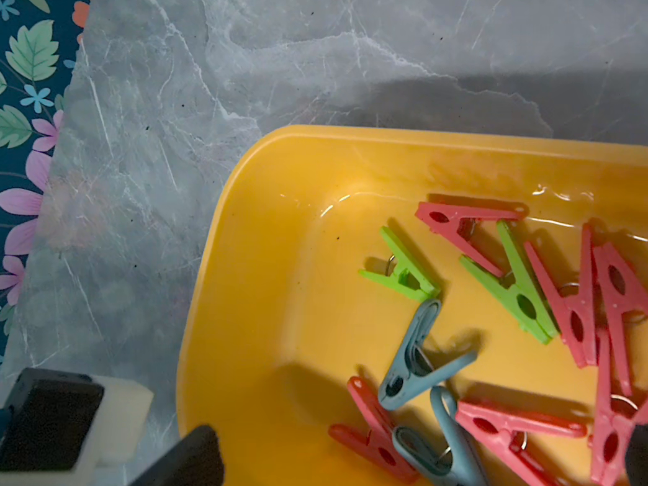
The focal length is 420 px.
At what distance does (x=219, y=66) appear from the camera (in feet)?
1.237

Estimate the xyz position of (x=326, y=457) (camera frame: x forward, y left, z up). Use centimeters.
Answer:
(22.9, -0.4, -10.3)

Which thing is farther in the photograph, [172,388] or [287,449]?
[172,388]

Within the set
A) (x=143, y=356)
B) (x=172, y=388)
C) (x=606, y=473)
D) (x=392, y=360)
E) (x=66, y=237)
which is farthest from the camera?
(x=66, y=237)

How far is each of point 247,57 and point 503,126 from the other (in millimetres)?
231

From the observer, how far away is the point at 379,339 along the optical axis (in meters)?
0.234

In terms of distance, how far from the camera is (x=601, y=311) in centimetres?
15.6

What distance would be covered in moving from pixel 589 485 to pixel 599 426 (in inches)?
1.05

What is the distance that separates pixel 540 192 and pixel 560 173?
30mm

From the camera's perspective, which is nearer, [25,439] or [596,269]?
[596,269]

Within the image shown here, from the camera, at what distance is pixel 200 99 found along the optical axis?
1.278ft

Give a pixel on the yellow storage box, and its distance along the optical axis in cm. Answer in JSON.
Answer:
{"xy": [263, 246], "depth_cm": 25.4}

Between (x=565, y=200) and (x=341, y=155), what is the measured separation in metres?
0.111

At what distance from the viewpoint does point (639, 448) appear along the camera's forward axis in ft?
0.251

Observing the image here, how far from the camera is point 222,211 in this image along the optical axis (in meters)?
0.233

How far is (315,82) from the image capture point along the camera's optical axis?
29.7 cm

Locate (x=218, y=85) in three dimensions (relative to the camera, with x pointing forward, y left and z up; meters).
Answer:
(0.373, 0.085, 0.127)

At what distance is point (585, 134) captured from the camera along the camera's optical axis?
6.88 inches
